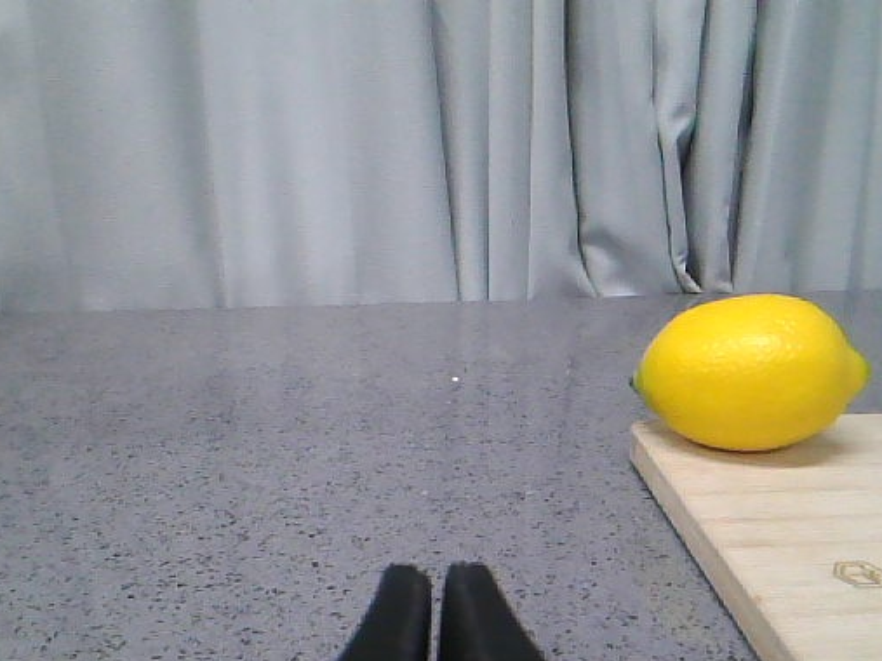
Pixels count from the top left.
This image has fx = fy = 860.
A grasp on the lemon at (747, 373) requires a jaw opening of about 7.4cm.
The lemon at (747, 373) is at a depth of 34.4cm.
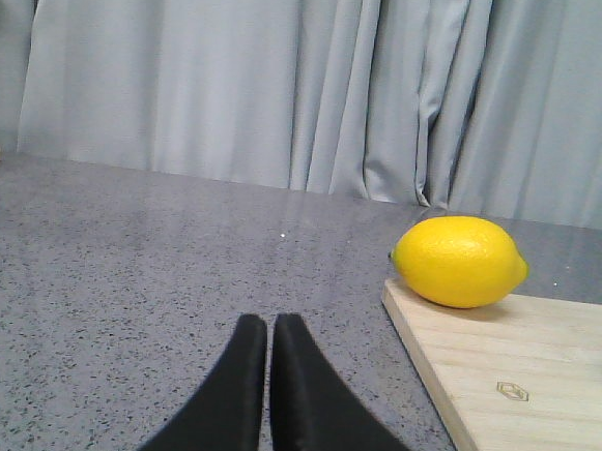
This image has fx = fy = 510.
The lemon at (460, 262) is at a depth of 35.1cm.
